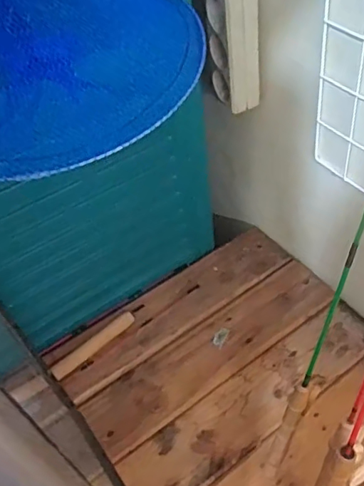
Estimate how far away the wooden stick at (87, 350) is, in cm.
70.0
